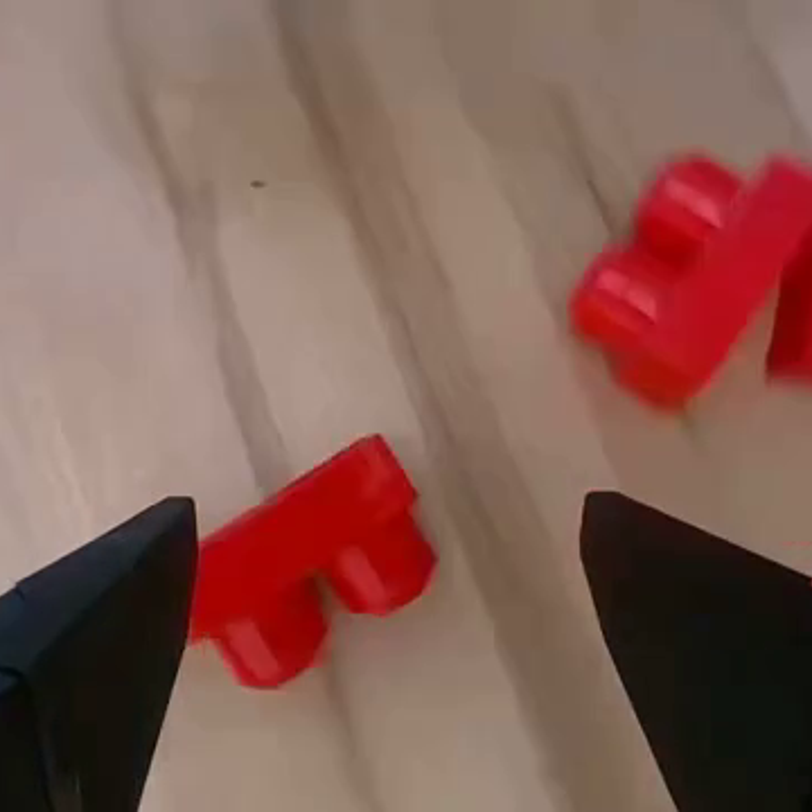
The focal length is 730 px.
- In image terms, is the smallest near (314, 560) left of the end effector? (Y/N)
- Y.
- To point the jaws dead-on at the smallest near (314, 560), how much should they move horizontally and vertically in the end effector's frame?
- Left 0.011 m, down 0.037 m.
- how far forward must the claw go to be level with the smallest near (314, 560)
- Roughly 0.055 m.
